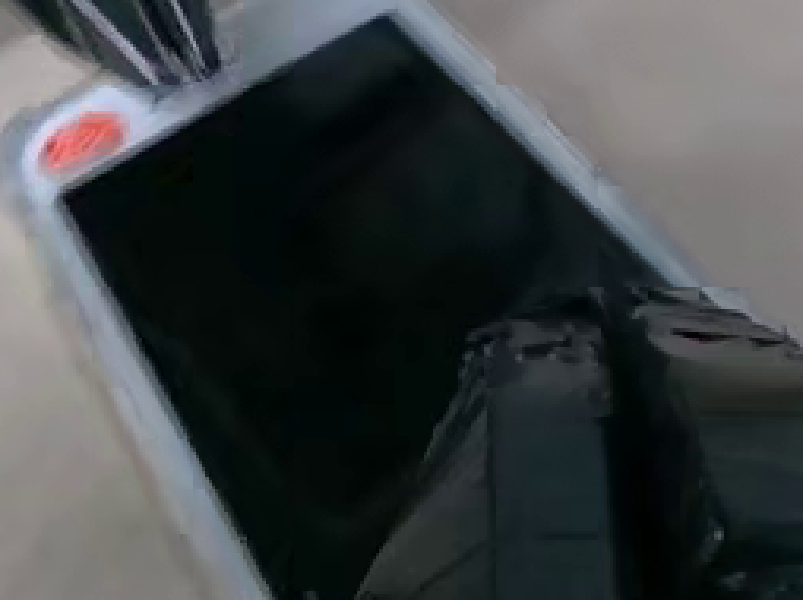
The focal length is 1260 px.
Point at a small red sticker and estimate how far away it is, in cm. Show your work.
Location: (93, 134)
Opposite edges: (37, 162), (122, 120)
Size in the image = sqrt((122 - 37)**2 + (162 - 120)**2) = 95 px
Physical size ~ 1.2 cm
Depth = focal length * physical size / size in the image = 1260 * 1.2 / 95 = 15.9 cm
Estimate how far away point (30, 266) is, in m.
0.15
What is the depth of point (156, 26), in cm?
12.6
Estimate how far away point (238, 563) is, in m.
0.12
